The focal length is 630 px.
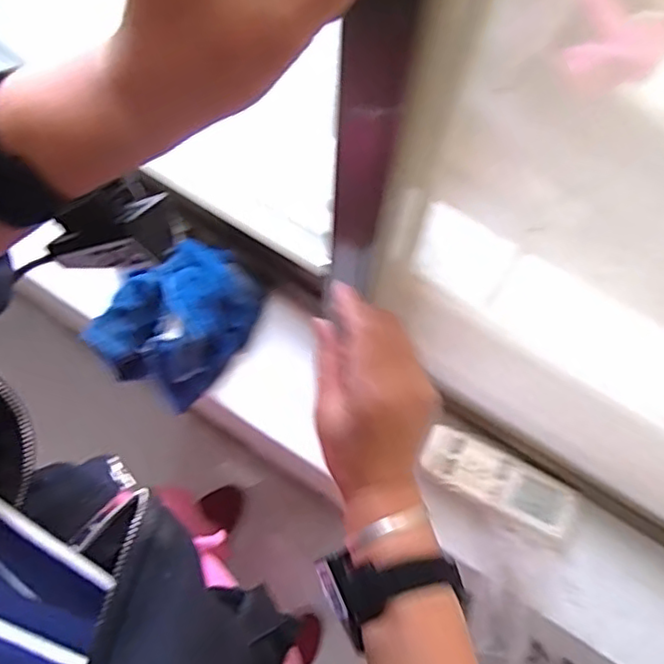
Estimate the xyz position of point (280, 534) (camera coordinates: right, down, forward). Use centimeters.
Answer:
(-11.4, 44.9, 139.2)

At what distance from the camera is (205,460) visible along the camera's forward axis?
1359 mm

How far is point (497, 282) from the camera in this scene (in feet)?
2.209

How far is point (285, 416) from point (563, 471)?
27.6cm

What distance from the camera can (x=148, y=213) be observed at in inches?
12.18

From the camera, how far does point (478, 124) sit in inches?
46.49

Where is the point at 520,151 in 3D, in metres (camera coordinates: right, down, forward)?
(0.358, -0.343, 1.194)

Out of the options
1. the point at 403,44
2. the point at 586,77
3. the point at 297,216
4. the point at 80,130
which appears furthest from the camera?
the point at 586,77

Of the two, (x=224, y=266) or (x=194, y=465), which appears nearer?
(x=224, y=266)

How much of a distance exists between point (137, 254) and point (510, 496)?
1.406ft

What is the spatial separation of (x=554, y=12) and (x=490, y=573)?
3.220 ft

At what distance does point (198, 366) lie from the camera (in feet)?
2.014

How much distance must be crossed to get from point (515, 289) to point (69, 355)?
95.1 cm

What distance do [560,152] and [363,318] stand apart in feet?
3.032

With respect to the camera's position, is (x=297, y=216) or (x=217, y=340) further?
(x=297, y=216)

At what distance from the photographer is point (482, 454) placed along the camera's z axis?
0.596m

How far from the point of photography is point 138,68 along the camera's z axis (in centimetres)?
22.6

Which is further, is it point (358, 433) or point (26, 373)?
point (26, 373)

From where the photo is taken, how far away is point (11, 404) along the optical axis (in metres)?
0.304

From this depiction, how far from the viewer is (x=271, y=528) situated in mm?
1396

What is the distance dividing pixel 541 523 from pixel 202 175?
1.560 ft

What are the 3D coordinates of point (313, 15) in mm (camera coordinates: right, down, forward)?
(-6, -109, 216)

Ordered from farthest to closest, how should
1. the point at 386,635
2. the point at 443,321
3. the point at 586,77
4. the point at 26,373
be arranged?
1. the point at 26,373
2. the point at 586,77
3. the point at 443,321
4. the point at 386,635
